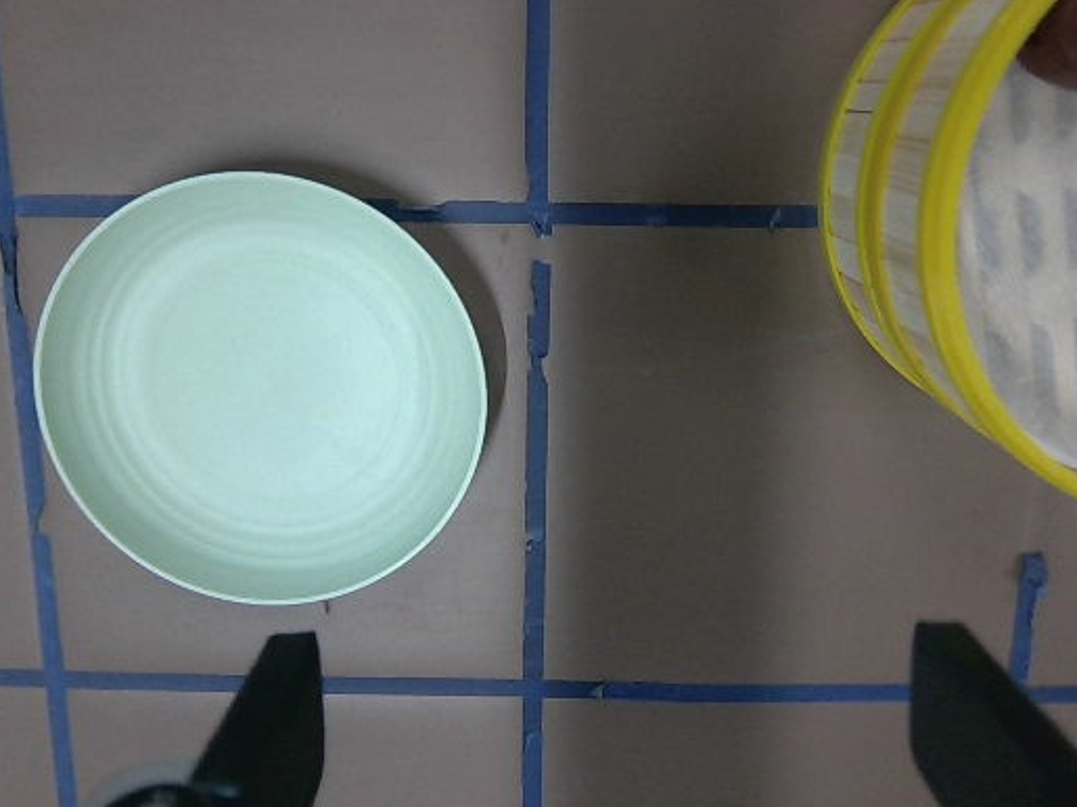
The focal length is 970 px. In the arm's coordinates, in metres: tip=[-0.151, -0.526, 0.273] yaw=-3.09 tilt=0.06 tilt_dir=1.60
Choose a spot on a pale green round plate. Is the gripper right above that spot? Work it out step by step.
Pale green round plate: pixel (262, 387)
Going straight down, the gripper lands at: (566, 325)
Offset right in the image ≈ -0.144 m
Offset up in the image ≈ -0.027 m
Image right, in the arm's axes = (cos(yaw), sin(yaw)) = (cos(-3.09), sin(-3.09)) = (-0.999, -0.052)
Image up, in the arm's axes = (-sin(yaw), cos(yaw)) = (0.052, -0.999)
Move = offset right × image right + offset up × image up = -0.144 × (-0.999, -0.052) + (-0.027) × (0.052, -0.999) = (0.142, 0.034) m
Goal = tip + move = (-0.151, -0.526) + (0.142, 0.034) = (-0.009, -0.492) m
Length of the move = √(0.142² + 0.034²) = 0.146 m
Lined up (within 0.02 m)? 0.146 ≥ 0.02, so no
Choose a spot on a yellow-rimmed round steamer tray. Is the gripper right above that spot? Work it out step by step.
Yellow-rimmed round steamer tray: pixel (921, 84)
Going straight down, the gripper lands at: (566, 325)
Offset right in the image ≈ 0.126 m
Offset up in the image ≈ 0.102 m
Image right, in the arm's axes = (cos(yaw), sin(yaw)) = (cos(-3.09), sin(-3.09)) = (-0.999, -0.052)
Image up, in the arm's axes = (-sin(yaw), cos(yaw)) = (0.052, -0.999)
Move = offset right × image right + offset up × image up = 0.126 × (-0.999, -0.052) + 0.102 × (0.052, -0.999) = (-0.121, -0.108) m
Goal = tip + move = (-0.151, -0.526) + (-0.121, -0.108) = (-0.272, -0.634) m
Length of the move = √((-0.121)² + (-0.108)²) = 0.162 m
Lined up (within 0.02 m)? 0.162 ≥ 0.02, so no
